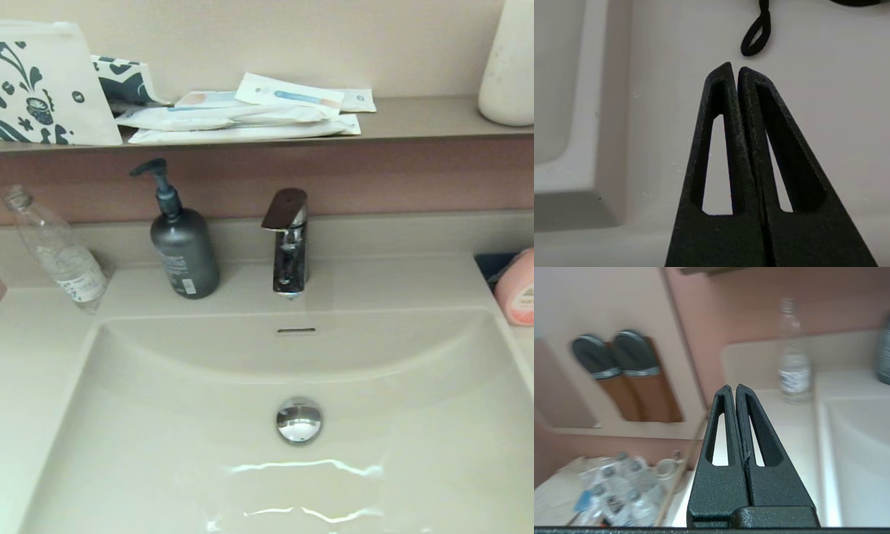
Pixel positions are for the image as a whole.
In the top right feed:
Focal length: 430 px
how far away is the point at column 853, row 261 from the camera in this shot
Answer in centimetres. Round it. 8 centimetres
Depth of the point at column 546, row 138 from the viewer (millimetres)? 308 millimetres
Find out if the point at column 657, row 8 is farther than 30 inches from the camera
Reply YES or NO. NO
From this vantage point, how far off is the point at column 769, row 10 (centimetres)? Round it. 34 centimetres
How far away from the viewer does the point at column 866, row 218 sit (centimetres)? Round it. 26 centimetres
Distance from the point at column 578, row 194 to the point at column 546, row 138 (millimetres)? 100 millimetres
